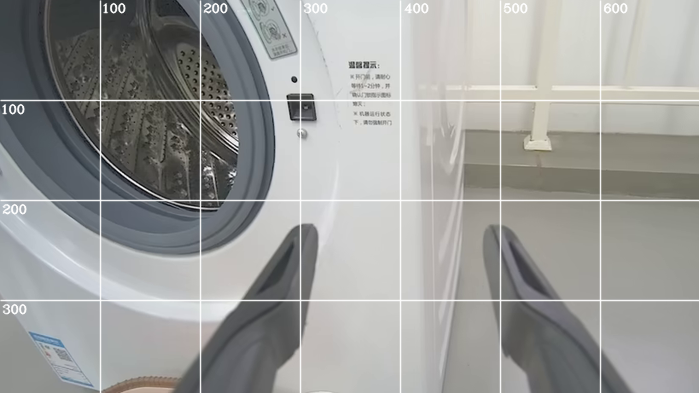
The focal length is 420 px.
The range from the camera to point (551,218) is 34 inches.
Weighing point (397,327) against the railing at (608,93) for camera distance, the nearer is point (397,327).
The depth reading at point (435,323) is 16 inches.
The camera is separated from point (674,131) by 38 inches.
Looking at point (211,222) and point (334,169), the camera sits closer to point (334,169).
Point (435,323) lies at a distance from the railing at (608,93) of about 31 inches.
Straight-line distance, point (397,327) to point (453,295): 12 inches.
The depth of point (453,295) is 26 inches.
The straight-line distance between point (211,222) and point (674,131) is 44 inches.
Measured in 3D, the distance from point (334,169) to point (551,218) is 28 inches.
